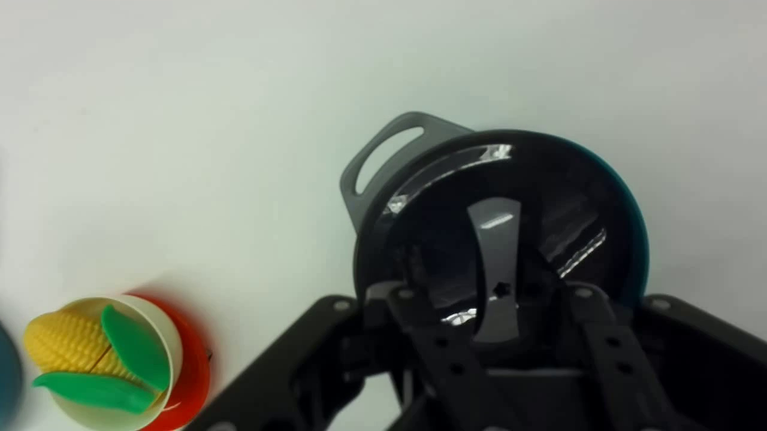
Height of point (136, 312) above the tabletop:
3.4 cm
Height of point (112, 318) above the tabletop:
4.5 cm
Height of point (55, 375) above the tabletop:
6.6 cm
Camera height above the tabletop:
25.5 cm
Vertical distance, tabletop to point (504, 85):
0.0 cm
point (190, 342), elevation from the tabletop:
1.6 cm
